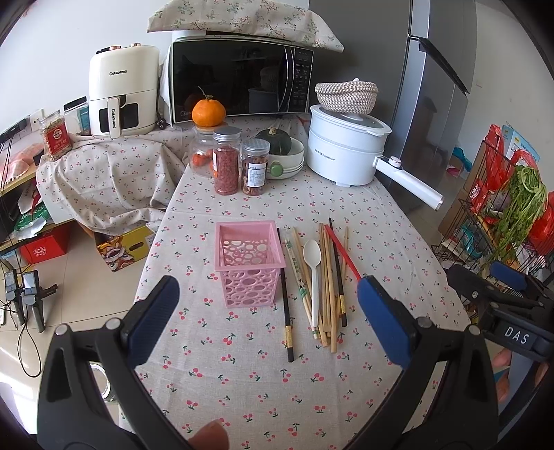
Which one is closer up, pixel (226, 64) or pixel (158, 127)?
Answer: Should be pixel (226, 64).
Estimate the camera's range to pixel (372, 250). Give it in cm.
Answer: Maybe 38.7 cm.
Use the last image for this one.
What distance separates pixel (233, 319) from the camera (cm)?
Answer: Estimated at 26.6 cm.
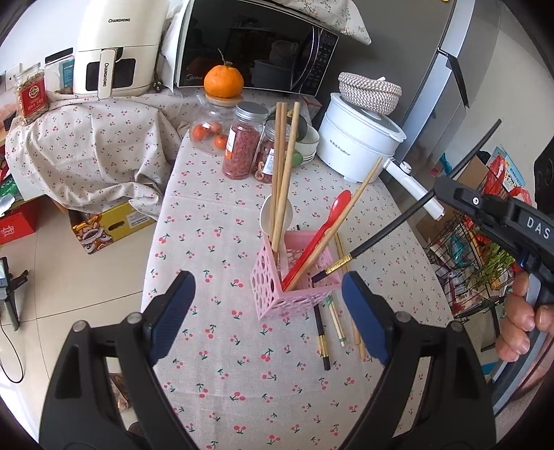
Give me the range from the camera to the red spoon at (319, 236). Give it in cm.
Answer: It's roughly 23.0 cm from the lens.
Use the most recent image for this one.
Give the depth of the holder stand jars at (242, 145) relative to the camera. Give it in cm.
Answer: It's roughly 36.0 cm from the lens.
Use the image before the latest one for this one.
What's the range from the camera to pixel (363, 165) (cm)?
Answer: The depth is 49.9 cm.
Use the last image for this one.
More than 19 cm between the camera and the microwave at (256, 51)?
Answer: Yes.
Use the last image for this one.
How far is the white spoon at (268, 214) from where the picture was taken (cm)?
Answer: The depth is 20.3 cm.
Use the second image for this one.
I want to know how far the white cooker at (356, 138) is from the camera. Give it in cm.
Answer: Close to 44.5 cm.
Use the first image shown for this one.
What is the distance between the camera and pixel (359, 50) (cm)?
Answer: Maybe 54.3 cm.
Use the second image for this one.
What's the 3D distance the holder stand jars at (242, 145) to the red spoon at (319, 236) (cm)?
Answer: Estimated: 22.1 cm.
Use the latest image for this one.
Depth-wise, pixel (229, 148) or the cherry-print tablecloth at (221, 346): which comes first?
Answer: The cherry-print tablecloth at (221, 346) is closer to the camera.
